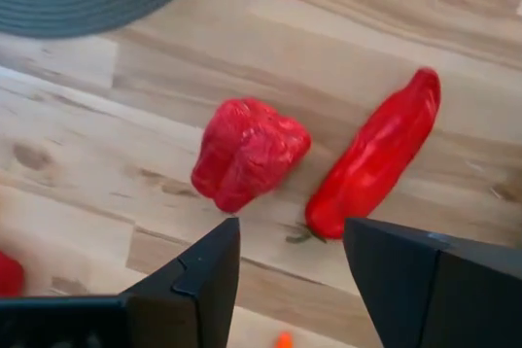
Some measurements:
- If the wrist camera were aimed at the red bell pepper at (246, 151), which way should it pan to aim at the long red pepper at (374, 155), right or left?
A: right B: left
- A
- If this photo were flipped left to right, would the red bell pepper at (246, 151) appear to the left or right of the long red pepper at (374, 155)?
A: right B: left
- A
